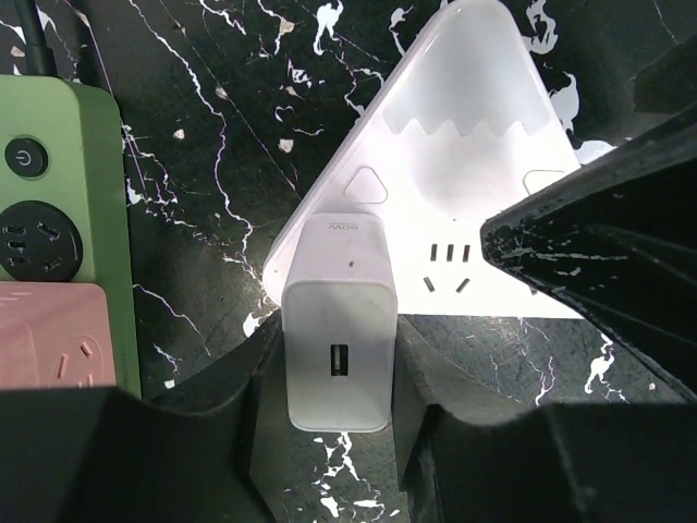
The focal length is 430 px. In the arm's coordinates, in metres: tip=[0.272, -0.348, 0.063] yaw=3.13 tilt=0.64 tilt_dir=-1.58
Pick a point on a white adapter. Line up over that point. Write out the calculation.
White adapter: pixel (340, 296)
Spot straight below the gripper: (344, 320)
Offset right in the image ≈ -0.001 m
Offset up in the image ≈ 0.018 m
Image right, in the arm's axes = (cos(yaw), sin(yaw)) = (cos(3.13), sin(3.13)) = (-1.000, 0.012)
Image up, in the arm's axes = (-sin(yaw), cos(yaw)) = (-0.012, -1.000)
Move = offset right * image right + offset up * image up = -0.001 * (-1.000, 0.012) + 0.018 * (-0.012, -1.000) = (0.001, -0.018) m
Goal = tip + move = (0.272, -0.348) + (0.001, -0.018) = (0.273, -0.366) m
Distance to move = sqrt(0.001^2 + (-0.018)^2) = 0.018 m
Lined up to begin with (within 0.02 m)? 0.018 < 0.02, so yes
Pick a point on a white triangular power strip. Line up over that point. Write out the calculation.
White triangular power strip: pixel (461, 136)
Spot straight below the gripper: (344, 320)
Offset right in the image ≈ 0.039 m
Offset up in the image ≈ 0.062 m
Image right, in the arm's axes = (cos(yaw), sin(yaw)) = (cos(3.13), sin(3.13)) = (-1.000, 0.012)
Image up, in the arm's axes = (-sin(yaw), cos(yaw)) = (-0.012, -1.000)
Move = offset right * image right + offset up * image up = 0.039 * (-1.000, 0.012) + 0.062 * (-0.012, -1.000) = (-0.040, -0.062) m
Goal = tip + move = (0.272, -0.348) + (-0.040, -0.062) = (0.232, -0.410) m
Distance to move = sqrt((-0.040)^2 + (-0.062)^2) = 0.074 m
Lined up to begin with (within 0.02 m)? 0.074 >= 0.02, so no
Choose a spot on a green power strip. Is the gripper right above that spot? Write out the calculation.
Green power strip: pixel (61, 162)
Spot straight below the gripper: (344, 320)
Offset right in the image ≈ -0.114 m
Offset up in the image ≈ 0.053 m
Image right, in the arm's axes = (cos(yaw), sin(yaw)) = (cos(3.13), sin(3.13)) = (-1.000, 0.012)
Image up, in the arm's axes = (-sin(yaw), cos(yaw)) = (-0.012, -1.000)
Move = offset right * image right + offset up * image up = -0.114 * (-1.000, 0.012) + 0.053 * (-0.012, -1.000) = (0.113, -0.054) m
Goal = tip + move = (0.272, -0.348) + (0.113, -0.054) = (0.385, -0.402) m
Distance to move = sqrt(0.113^2 + (-0.054)^2) = 0.125 m
Lined up (within 0.02 m)? 0.125 >= 0.02, so no
